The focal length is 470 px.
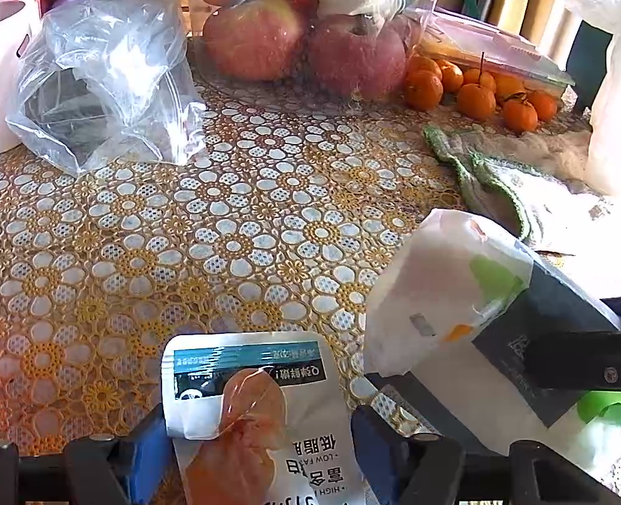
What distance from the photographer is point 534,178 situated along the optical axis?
0.321 meters

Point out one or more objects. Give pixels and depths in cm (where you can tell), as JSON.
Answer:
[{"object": "lace tablecloth", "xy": [169, 235]}, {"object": "crumpled clear plastic bag", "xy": [110, 79]}, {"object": "flat snack pouch", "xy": [263, 436], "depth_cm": 13.9}]

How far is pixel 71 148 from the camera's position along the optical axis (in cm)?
25.0

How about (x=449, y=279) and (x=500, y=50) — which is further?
(x=500, y=50)

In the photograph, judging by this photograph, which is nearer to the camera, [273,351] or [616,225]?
[273,351]

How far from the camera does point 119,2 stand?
27.1 centimetres

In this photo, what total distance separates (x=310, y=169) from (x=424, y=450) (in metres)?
0.223

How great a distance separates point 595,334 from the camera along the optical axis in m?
0.121

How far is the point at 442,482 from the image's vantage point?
0.077m

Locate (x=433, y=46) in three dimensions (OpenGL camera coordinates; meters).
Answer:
(0.123, 0.203, -0.420)

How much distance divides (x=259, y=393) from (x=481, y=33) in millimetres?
459

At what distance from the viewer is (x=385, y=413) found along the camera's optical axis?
0.601 ft

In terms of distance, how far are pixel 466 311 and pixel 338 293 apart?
3.44 inches

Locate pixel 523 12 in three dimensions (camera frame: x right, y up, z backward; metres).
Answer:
(0.717, 0.802, -1.294)

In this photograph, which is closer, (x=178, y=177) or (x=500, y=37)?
(x=178, y=177)

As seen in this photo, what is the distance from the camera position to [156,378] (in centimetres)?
17.7

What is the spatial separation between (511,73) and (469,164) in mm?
179

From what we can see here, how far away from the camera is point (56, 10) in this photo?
241mm
